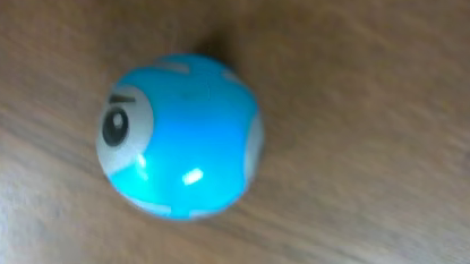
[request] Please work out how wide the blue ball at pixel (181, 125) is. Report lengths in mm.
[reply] 55 mm
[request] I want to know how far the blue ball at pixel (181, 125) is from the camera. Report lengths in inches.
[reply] 4.5 in
